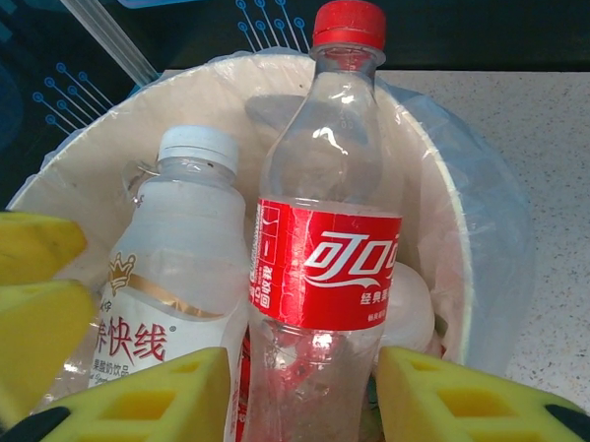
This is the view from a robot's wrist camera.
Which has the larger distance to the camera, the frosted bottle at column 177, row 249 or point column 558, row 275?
point column 558, row 275
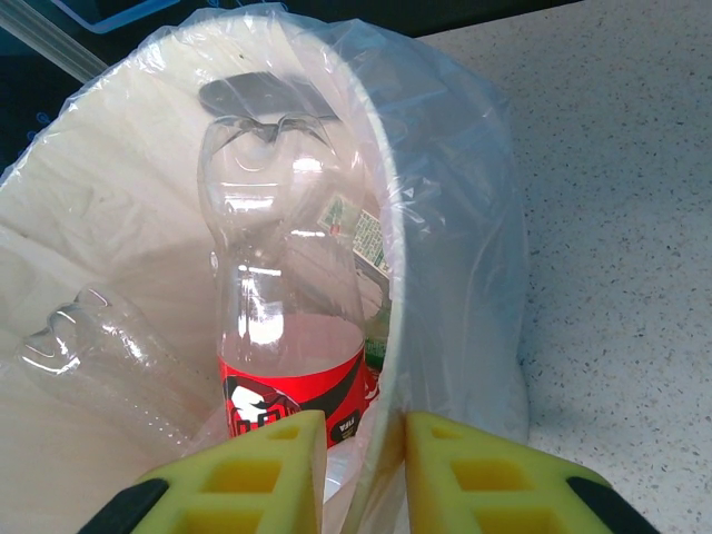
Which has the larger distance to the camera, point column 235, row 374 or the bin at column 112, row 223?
bin at column 112, row 223
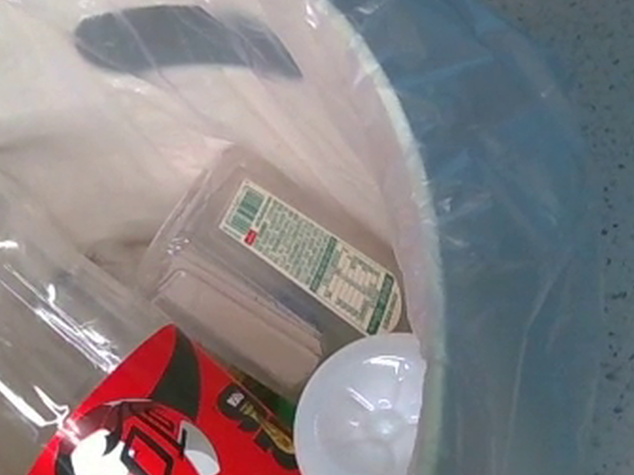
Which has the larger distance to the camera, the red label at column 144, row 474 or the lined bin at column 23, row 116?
lined bin
